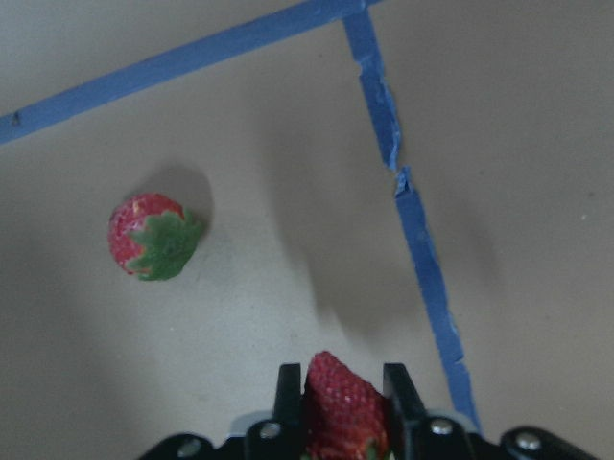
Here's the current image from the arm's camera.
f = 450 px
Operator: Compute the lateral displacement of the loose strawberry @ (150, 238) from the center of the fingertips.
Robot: Left 2.6 in
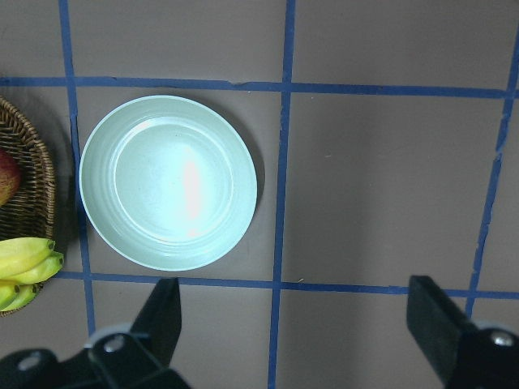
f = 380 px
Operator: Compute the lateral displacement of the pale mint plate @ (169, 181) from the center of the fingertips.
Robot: Left 5.1 in
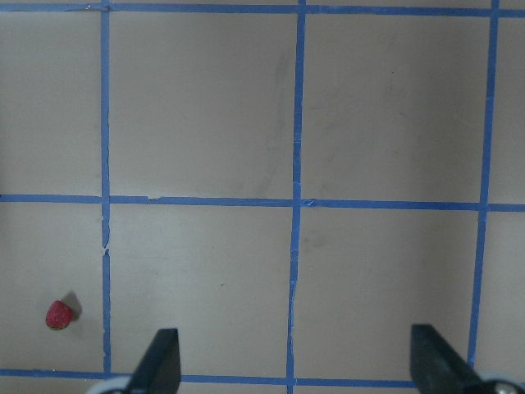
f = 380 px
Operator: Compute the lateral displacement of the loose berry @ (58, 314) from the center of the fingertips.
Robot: Left 10.6 in
